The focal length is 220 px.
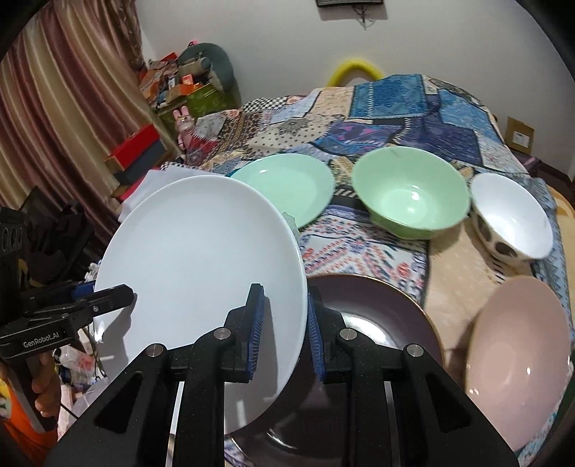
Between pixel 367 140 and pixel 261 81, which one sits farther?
pixel 261 81

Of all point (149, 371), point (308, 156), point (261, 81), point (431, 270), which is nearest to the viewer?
point (149, 371)

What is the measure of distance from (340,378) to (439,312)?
15.4 centimetres

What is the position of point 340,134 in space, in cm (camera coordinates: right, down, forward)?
(12.1, -21.1, 40.6)

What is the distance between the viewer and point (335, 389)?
149mm

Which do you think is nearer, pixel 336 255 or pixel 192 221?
pixel 192 221

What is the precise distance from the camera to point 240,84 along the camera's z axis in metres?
1.427

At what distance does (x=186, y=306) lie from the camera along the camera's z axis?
0.476 feet

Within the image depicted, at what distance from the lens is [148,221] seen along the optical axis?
0.563 ft

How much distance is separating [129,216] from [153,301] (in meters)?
0.083

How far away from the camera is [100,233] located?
1280 millimetres

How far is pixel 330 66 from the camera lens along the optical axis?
3.668 ft

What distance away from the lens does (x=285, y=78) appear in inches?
51.22

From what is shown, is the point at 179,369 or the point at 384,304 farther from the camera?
the point at 384,304

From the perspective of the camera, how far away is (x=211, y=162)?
2.355 feet

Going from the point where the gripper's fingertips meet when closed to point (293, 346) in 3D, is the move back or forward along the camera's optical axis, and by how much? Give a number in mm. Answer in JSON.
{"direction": "back", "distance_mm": 28}

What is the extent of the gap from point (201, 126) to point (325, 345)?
1024 millimetres

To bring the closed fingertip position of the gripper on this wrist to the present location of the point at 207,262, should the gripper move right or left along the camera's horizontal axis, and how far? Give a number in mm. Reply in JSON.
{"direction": "left", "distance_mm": 53}

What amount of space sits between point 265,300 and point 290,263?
0.086ft

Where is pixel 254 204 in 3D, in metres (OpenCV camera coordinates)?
(-0.017, -0.022, 0.141)

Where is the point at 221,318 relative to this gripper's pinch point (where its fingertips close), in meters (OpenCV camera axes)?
(-0.040, 0.015, 0.004)

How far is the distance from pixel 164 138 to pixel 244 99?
716mm

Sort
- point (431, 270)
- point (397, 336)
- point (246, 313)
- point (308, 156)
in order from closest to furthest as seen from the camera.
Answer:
point (246, 313) → point (397, 336) → point (431, 270) → point (308, 156)

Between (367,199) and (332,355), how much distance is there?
8.19 inches

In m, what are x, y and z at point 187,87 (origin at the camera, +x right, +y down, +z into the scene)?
(-0.642, -1.037, 1.165)

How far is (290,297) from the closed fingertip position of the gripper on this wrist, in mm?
17

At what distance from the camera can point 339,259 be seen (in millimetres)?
222
